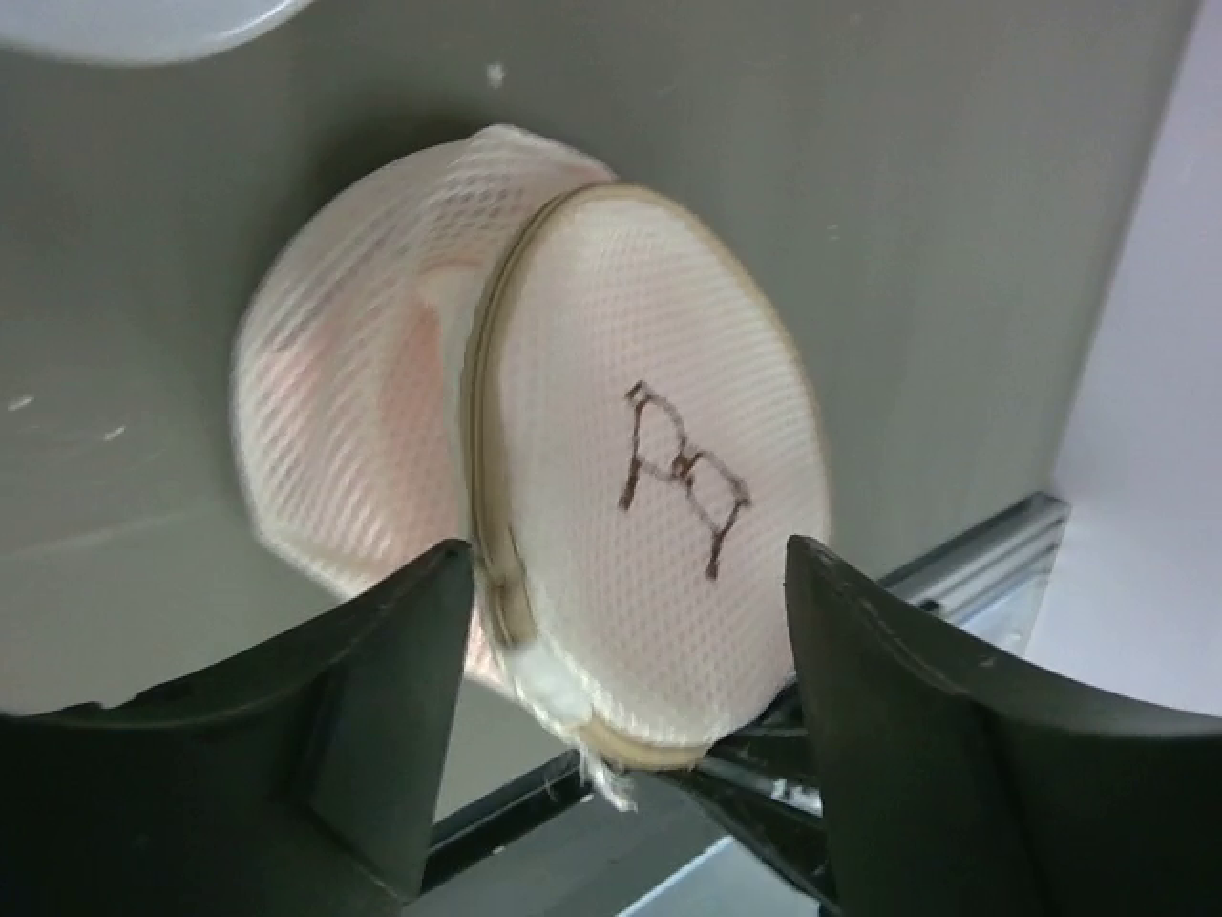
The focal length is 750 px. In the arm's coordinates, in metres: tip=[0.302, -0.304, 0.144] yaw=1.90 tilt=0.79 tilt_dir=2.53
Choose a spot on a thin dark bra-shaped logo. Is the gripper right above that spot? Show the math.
Thin dark bra-shaped logo: pixel (690, 459)
Going straight down, the gripper lands at: (553, 507)
Error right in the image ≈ 0.051 m
Error up in the image ≈ -0.007 m (measured in the arm's xy plane; from this camera angle, the point appears above the landing spot)
Image right, in the arm's axes = (cos(yaw), sin(yaw)) = (cos(1.90), sin(1.90)) = (-0.323, 0.946)
Image up, in the arm's axes = (-sin(yaw), cos(yaw)) = (-0.946, -0.323)
Move = error right × image right + error up × image up = 0.051 × (-0.323, 0.946) + (-0.007) × (-0.946, -0.323) = (-0.010, 0.051) m
Target = tip + move = (0.302, -0.304) + (-0.010, 0.051) = (0.292, -0.253) m
Distance to move = √((-0.010)² + 0.051²) = 0.052 m
Lined up (within 0.02 m)? 0.052 ≥ 0.02, so no
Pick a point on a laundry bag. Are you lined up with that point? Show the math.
Laundry bag: pixel (503, 352)
Going straight down, the gripper lands at: (553, 507)
Error right in the image ≈ 0.000 m
Error up in the image ≈ 0.033 m
Image right, in the arm's axes = (cos(yaw), sin(yaw)) = (cos(1.90), sin(1.90)) = (-0.323, 0.946)
Image up, in the arm's axes = (-sin(yaw), cos(yaw)) = (-0.946, -0.323)
Move = error right × image right + error up × image up = 0.000 × (-0.323, 0.946) + 0.033 × (-0.946, -0.323) = (-0.031, -0.011) m
Target = tip + move = (0.302, -0.304) + (-0.031, -0.011) = (0.271, -0.315) m
Distance to move = √((-0.031)² + (-0.011)²) = 0.033 m
Lined up (within 0.02 m)? 0.033 ≥ 0.02, so no
